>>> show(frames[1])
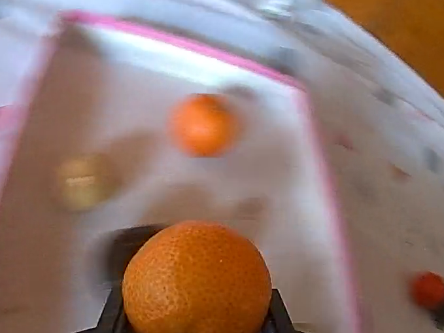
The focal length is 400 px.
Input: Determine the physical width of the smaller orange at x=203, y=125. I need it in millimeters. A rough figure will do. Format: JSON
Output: {"result_mm": 39}
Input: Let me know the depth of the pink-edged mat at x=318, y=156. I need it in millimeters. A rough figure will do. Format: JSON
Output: {"result_mm": 268}
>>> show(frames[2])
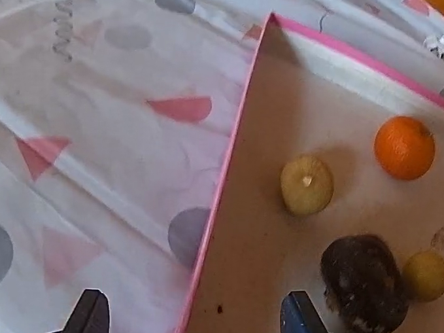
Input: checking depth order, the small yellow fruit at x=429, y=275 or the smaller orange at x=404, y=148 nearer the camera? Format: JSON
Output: {"result": "small yellow fruit"}
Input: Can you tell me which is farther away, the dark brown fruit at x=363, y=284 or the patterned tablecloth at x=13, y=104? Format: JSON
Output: {"result": "patterned tablecloth"}
